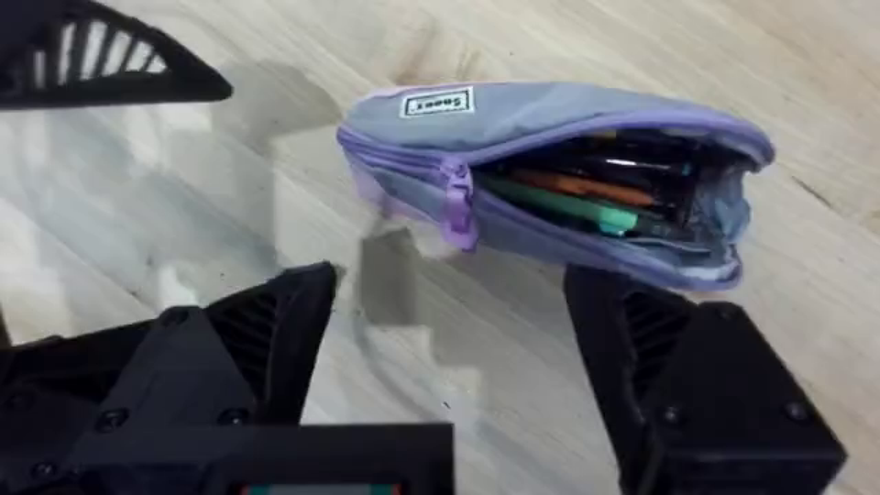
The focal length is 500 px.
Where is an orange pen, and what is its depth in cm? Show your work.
Pixel: (560, 183)
Opposite edges: (511, 174), (655, 200)
Apparent size = sqrt((655 - 511)^2 + (200 - 174)^2) = 146 px
Physical size: about 8.4 cm
Depth = focal length * physical size / apparent size = 500 * 8.4 / 146 = 28.8 cm
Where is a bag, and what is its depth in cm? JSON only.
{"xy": [490, 158], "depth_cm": 22.1}
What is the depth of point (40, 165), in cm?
35.5
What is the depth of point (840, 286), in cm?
30.4
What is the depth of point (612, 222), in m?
0.277
